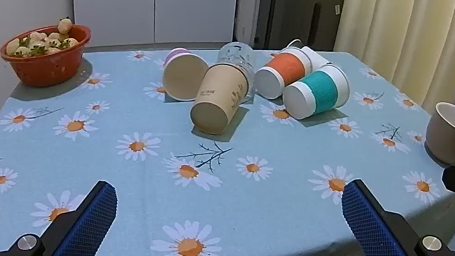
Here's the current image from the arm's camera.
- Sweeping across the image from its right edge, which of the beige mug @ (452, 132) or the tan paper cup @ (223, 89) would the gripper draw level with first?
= the beige mug
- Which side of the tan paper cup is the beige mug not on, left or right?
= left
